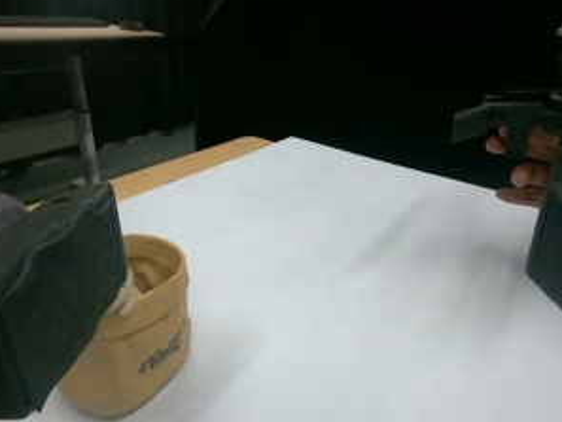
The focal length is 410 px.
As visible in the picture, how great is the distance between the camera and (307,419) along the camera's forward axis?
9.67 inches

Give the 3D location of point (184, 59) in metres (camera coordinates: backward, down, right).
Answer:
(-2.612, -0.955, -0.606)

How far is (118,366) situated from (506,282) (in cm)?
34.3

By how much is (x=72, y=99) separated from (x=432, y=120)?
1436mm

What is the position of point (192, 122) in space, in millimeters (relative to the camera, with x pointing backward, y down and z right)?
(-2880, -618, -615)

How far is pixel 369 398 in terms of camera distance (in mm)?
261

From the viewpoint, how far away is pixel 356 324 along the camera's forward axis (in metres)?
0.324

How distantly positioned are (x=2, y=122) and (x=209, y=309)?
71.16 inches

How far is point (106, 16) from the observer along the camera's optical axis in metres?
1.909

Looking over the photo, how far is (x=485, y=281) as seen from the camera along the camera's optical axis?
386 mm

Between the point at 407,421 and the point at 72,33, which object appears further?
the point at 72,33

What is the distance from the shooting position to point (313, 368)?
28.1cm

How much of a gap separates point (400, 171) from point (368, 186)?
0.318ft

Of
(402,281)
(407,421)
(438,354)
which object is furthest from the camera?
(402,281)

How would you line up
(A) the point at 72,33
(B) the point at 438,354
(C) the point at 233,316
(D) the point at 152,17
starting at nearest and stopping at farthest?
(B) the point at 438,354
(C) the point at 233,316
(A) the point at 72,33
(D) the point at 152,17

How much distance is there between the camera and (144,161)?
2.333m

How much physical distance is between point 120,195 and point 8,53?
2.658ft

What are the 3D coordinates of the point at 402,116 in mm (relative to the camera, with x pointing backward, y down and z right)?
(-1101, -256, 329)

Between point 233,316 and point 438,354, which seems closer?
point 438,354

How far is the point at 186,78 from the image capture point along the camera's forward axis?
2.684 meters

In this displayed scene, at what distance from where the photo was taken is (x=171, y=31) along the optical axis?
2.388m

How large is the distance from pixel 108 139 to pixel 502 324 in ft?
8.122

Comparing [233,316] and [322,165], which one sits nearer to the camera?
[233,316]
